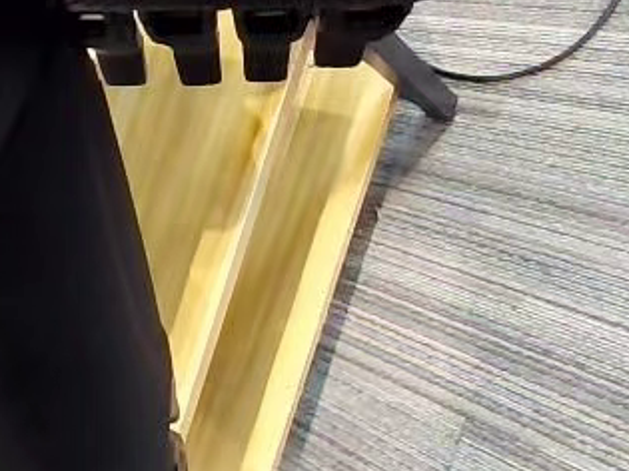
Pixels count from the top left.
estimated depth of the spot at (176, 206) (centimeters): 39.4
more distant of the spot at (106, 26) / the spot at (352, 164): spot at (352, 164)
the spot at (424, 398) depth (from camera) (centimeters): 62.5
camera range to the spot at (320, 290) (centimeters): 57.4
depth at the spot at (582, 34) (centimeters): 58.6
camera depth of the spot at (434, 456) (centimeters): 61.9
distance from the spot at (434, 456) to the spot at (106, 26) (centimeters): 60.3
distance from the spot at (320, 290) to the spot at (176, 206) (centimeters): 21.6
